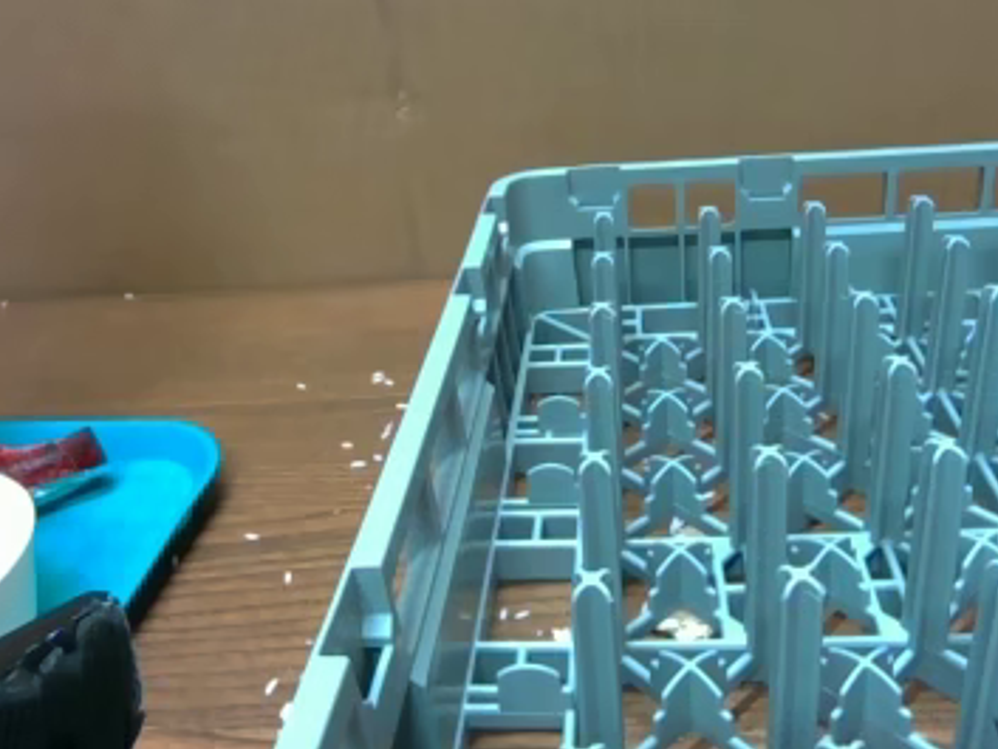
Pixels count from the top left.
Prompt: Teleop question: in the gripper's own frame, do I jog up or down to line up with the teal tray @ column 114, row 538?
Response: Down.

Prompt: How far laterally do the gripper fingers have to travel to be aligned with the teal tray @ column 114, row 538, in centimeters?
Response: 20.3 cm to the left.

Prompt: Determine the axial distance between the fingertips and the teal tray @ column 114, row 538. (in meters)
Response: 0.252 m.

